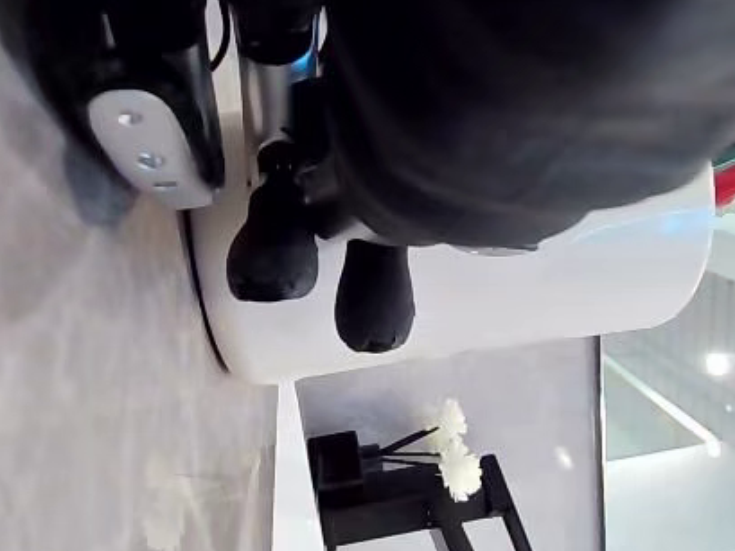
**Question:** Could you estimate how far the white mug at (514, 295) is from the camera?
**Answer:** 141 millimeters

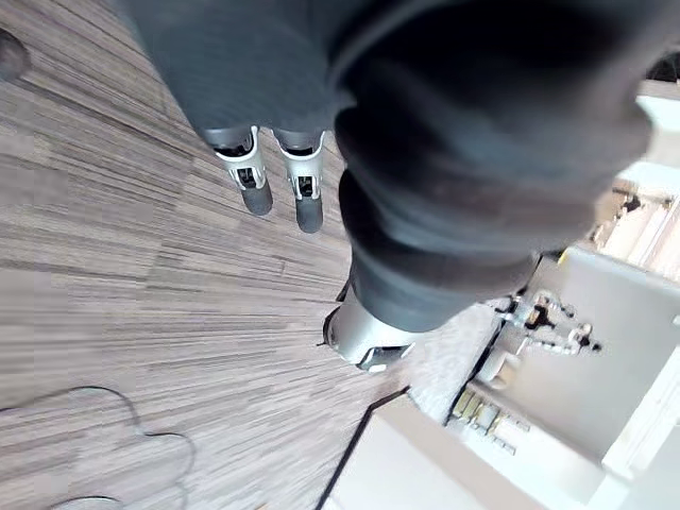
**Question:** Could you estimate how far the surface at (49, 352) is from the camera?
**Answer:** 627 millimeters

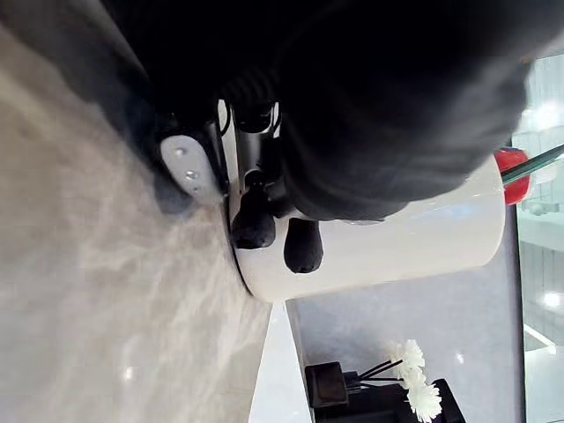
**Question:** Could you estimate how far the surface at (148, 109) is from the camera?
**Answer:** 80 millimeters

